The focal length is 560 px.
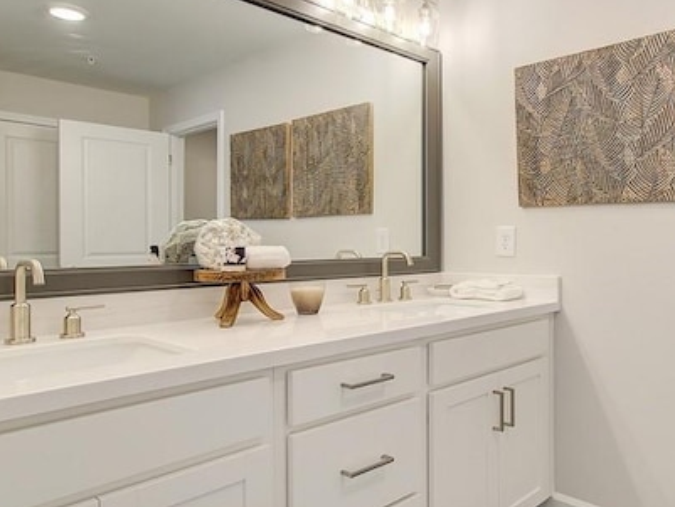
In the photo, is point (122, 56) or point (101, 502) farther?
point (122, 56)

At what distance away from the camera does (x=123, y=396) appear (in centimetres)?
102

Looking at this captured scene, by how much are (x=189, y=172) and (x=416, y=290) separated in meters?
1.07

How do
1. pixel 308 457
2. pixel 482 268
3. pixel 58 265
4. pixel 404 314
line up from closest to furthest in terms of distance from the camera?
pixel 308 457, pixel 58 265, pixel 404 314, pixel 482 268

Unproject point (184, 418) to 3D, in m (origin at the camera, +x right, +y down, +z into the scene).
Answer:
(-0.28, 0.31, 1.09)

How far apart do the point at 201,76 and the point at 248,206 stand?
424 millimetres

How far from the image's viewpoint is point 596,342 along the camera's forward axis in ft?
6.32

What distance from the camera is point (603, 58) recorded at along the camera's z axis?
73.2 inches

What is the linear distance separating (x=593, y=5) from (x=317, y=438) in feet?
5.72

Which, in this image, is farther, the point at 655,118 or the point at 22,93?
the point at 655,118

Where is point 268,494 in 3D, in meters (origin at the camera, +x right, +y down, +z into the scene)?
(-0.14, 0.51, 1.21)

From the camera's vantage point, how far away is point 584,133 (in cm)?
192

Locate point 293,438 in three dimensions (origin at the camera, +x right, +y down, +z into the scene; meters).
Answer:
(-0.09, 0.41, 1.25)

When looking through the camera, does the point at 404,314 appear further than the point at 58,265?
Yes

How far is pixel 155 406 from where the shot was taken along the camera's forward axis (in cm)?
106

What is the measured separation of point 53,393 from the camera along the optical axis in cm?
94

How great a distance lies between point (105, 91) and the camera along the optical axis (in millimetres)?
1589

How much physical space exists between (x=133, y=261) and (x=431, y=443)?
3.22ft

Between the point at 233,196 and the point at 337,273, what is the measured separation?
506 mm

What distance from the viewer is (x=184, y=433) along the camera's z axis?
1.09 metres

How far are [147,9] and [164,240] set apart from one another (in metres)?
0.66

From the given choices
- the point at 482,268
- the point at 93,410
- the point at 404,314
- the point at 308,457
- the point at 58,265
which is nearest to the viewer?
the point at 93,410

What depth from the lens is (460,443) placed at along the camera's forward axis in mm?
1637
